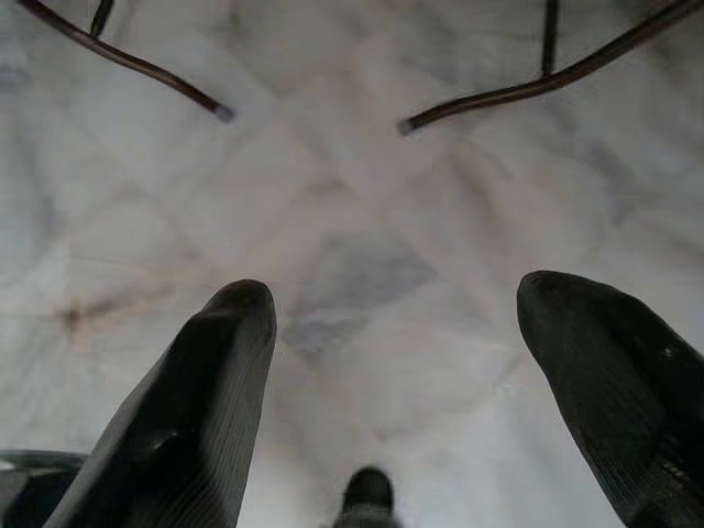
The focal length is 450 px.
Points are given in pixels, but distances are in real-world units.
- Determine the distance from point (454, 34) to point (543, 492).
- About 79.8cm
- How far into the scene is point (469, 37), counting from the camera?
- About 85.4cm
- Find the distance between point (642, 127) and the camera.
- About 82.6cm
